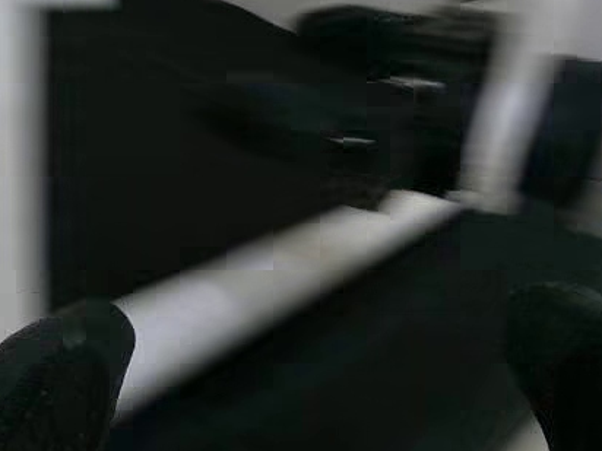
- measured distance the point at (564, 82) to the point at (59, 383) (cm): 15.5
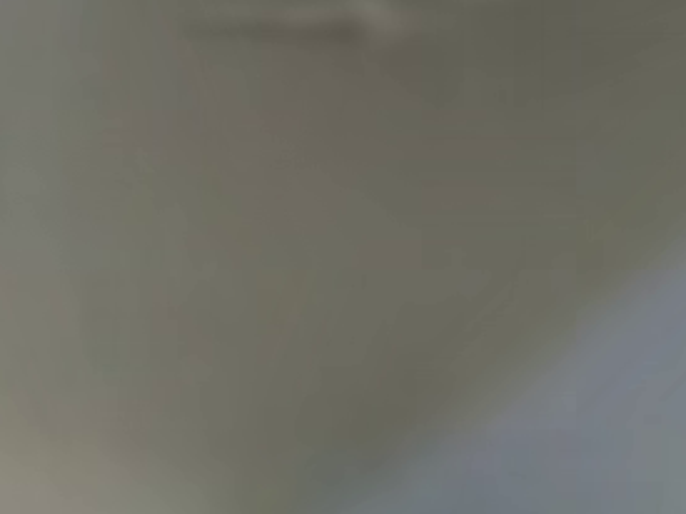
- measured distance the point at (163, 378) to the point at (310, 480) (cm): 1.1
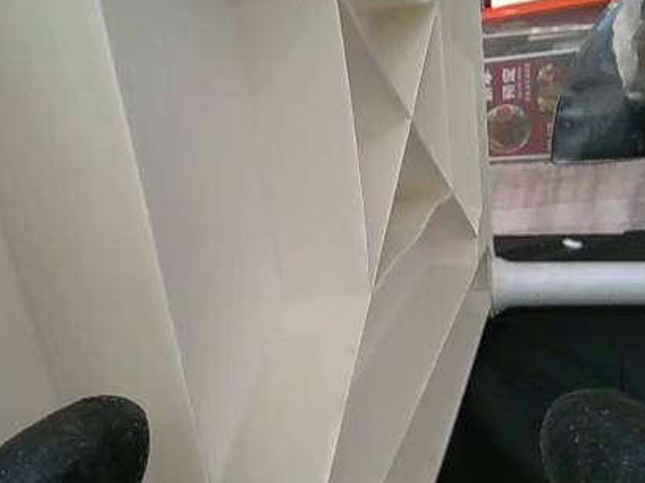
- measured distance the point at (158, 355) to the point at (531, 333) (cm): 35.9
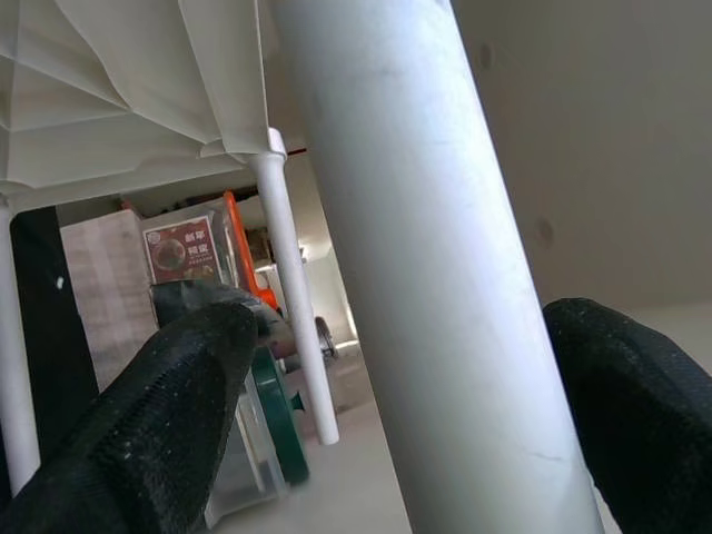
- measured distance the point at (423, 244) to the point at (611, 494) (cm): 5.1
